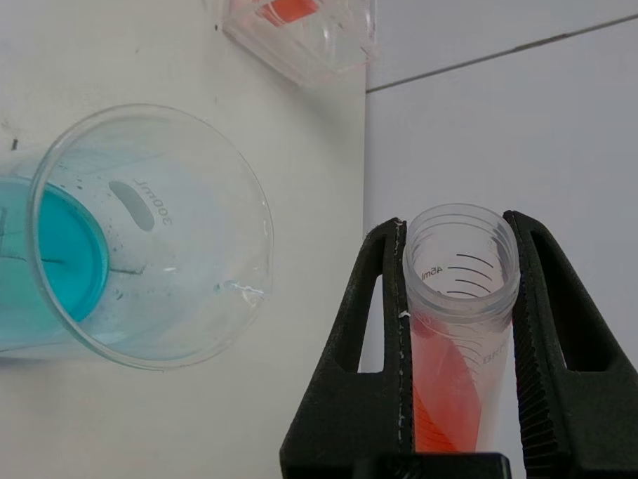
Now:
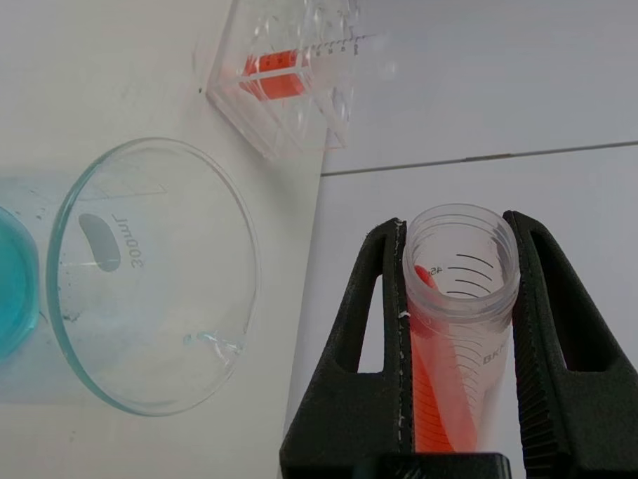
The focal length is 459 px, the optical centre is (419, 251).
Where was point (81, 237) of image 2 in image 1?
[118, 202]
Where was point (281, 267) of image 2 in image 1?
[335, 194]
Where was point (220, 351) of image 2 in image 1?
[244, 298]
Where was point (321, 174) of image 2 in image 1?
[366, 91]
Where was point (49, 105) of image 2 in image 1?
[68, 76]
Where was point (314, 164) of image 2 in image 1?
[357, 81]
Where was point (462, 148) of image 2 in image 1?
[510, 36]
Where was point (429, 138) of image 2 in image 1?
[474, 30]
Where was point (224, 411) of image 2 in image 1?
[299, 336]
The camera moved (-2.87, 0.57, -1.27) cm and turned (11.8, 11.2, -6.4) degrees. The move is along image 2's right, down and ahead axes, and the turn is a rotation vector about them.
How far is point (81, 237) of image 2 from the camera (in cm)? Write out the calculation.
In image 1: (118, 202)
Lens distortion: small
With the camera's turn undone = (118, 202) rotated by (-11.8, -11.2, 6.4) degrees = (-24, 253)
Shift in x = -24 - 81 = -105 px
Pixels from centre = -24 - 419 = -443 px
Depth = (focal length * move right - pixels from centre * move ahead) / shift = (459 * (-2.87) - (-443) * (-1.27)) / (-105) = (-1317.33 - 562.61) / (-105) = -1879.94 / (-105) = 17.9 cm
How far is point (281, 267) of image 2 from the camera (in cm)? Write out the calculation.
In image 1: (335, 194)
Lens distortion: small
With the camera's turn undone = (335, 194) rotated by (-11.8, -11.2, 6.4) degrees = (240, 274)
Shift in x = 240 - 281 = -41 px
Pixels from centre = 240 - 419 = -179 px
Depth = (focal length * move right - pixels from centre * move ahead) / shift = (459 * (-2.87) - (-179) * (-1.27)) / (-41) = (-1317.33 - 227.33) / (-41) = -1544.66 / (-41) = 37.7 cm
